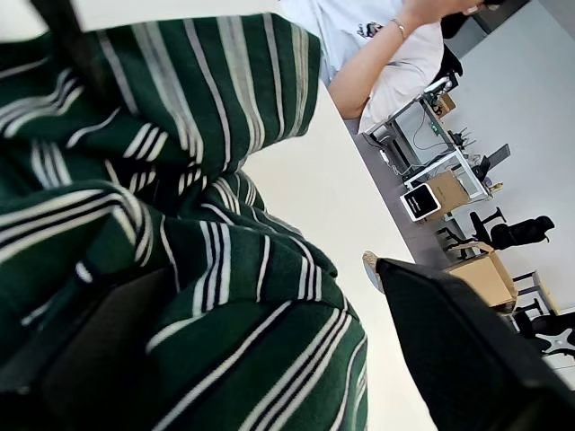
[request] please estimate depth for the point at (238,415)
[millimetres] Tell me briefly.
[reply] Somewhere near 60 millimetres.
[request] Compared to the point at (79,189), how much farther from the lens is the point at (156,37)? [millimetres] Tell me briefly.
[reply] By about 24 millimetres.
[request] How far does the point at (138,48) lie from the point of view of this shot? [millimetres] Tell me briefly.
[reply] Its depth is about 96 millimetres.
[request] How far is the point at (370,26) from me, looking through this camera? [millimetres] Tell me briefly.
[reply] 710 millimetres from the camera.
